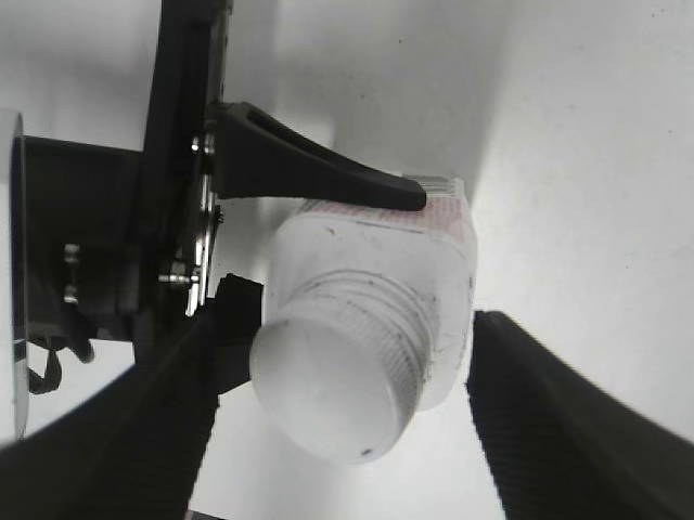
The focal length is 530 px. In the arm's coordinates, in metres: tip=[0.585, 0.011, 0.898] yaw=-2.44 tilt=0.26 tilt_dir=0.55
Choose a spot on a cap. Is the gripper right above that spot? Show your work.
Cap: at (337, 385)
Spot straight below the gripper: (344, 351)
Gap right in the image ≈ 0.000 m
Gap up in the image ≈ -0.004 m
Image right, in the arm's axes = (cos(yaw), sin(yaw)) = (cos(-2.44), sin(-2.44)) = (-0.764, -0.645)
Image up, in the arm's axes = (-sin(yaw), cos(yaw)) = (0.645, -0.764)
Move = gap right * image right + gap up * image up = 0.000 * (-0.764, -0.645) + (-0.004) * (0.645, -0.764) = (-0.003, 0.003) m
Target = tip + move = (0.585, 0.011) + (-0.003, 0.003) = (0.582, 0.014) m
Distance to move = sqrt((-0.003)^2 + 0.003^2) = 0.004 m
Lined up (within 0.02 m)? 0.004 < 0.02, so yes
